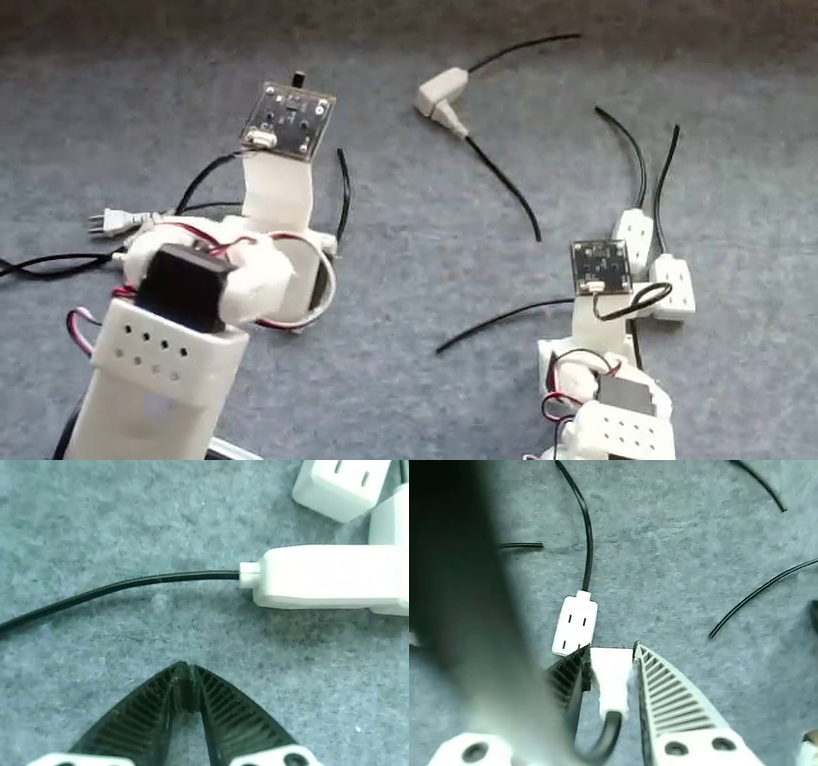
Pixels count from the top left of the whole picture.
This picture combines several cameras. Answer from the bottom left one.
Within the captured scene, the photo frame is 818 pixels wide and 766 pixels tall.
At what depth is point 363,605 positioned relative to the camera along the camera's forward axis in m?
0.110

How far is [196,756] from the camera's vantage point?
0.119 metres

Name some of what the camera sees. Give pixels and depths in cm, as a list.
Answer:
- slotted socket (342, 482): 11.0 cm

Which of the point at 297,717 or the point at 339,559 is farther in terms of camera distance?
the point at 297,717

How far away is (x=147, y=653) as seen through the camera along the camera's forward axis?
119 mm

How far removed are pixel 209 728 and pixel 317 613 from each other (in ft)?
0.232

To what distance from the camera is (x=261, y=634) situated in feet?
0.407

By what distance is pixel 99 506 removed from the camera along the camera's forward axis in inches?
4.66

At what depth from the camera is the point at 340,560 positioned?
0.334 ft

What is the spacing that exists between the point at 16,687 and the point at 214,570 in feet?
0.302

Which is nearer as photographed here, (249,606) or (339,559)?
(339,559)

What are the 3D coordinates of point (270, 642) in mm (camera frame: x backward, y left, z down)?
(-124, -26, 13)

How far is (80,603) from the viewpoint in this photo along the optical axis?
4.48 inches

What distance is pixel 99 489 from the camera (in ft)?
0.389

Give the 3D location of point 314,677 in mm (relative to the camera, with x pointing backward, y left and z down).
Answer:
(-126, -45, 28)

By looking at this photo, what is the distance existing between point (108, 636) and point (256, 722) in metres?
0.067

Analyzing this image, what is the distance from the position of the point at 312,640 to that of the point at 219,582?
0.157 feet
